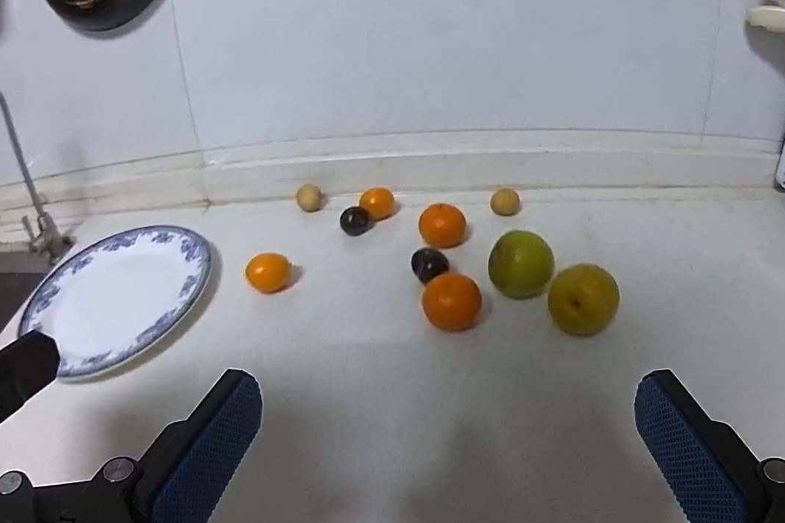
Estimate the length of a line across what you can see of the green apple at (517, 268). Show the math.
Actual size ≈ 4.8 cm
Endpoints: (502, 292), (539, 236)
Size in pixels = √((539 - 502)² + (292 - 236)²) = 67 px
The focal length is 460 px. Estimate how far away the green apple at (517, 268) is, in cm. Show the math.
Distance = focal length · actual size / size in pixels = 460 · 4.8 / 67 = 33.0 cm
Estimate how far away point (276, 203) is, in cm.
47.5
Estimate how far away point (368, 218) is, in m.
0.42
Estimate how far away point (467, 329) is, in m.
0.31
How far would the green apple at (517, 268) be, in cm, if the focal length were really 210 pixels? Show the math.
Distance = focal length · actual size / size in pixels = 210 · 4.8 / 67 = 15.0 cm
